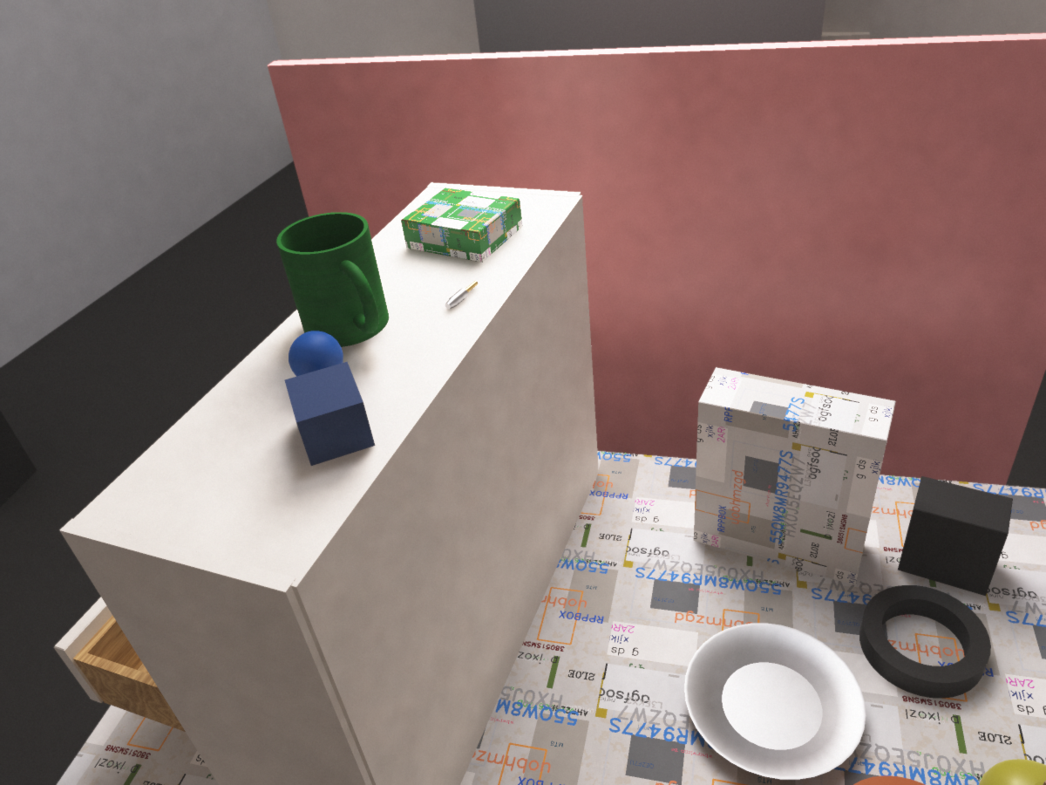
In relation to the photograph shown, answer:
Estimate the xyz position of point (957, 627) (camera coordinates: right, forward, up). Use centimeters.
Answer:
(41.8, 79.8, -22.6)

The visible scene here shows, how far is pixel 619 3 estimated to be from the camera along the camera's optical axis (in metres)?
1.75

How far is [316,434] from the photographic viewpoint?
1.701 feet

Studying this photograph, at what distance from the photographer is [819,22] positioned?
168.5 centimetres

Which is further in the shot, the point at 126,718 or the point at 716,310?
the point at 716,310

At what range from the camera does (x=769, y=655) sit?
31.48 inches

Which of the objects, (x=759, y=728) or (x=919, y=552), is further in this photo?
(x=919, y=552)

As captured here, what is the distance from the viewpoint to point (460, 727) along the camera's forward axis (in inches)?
28.17

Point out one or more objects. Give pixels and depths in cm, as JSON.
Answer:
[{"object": "plug", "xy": [459, 296], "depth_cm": 66.9}]

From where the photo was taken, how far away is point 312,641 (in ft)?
1.58

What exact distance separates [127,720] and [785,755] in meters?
0.63

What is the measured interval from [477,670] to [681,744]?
0.642 feet

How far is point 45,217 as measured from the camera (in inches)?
116.21

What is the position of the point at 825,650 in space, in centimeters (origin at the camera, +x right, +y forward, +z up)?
(28.6, 78.6, -24.4)

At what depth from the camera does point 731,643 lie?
806 millimetres

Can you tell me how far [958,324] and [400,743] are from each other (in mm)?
844

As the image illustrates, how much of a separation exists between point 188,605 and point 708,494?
0.55 m

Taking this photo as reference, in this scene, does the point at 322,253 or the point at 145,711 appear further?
the point at 145,711
